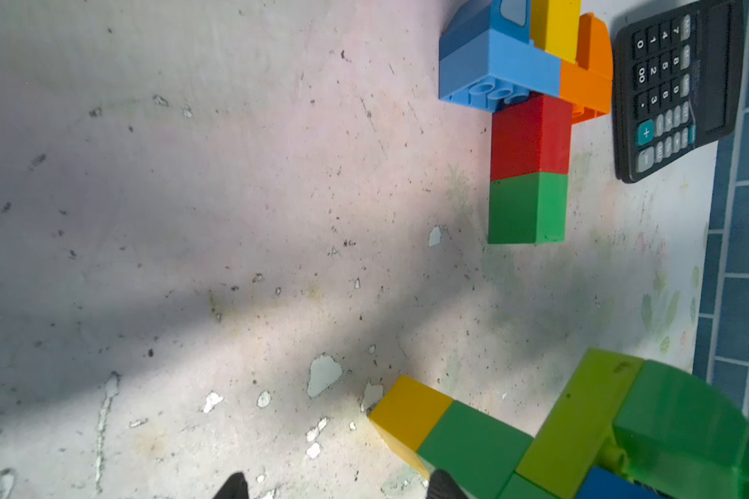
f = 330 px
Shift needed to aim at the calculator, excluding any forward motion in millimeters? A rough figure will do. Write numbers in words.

Right two hundred eighty-seven millimetres, up one hundred thirty-four millimetres

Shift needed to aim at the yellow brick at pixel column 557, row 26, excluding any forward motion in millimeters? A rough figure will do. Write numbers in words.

Right one hundred nineteen millimetres, up one hundred twenty-eight millimetres

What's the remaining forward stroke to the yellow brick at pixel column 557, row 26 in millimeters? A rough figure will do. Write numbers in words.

One hundred fifty-five millimetres

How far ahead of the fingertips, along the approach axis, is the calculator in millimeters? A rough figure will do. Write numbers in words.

Two hundred seventy millimetres

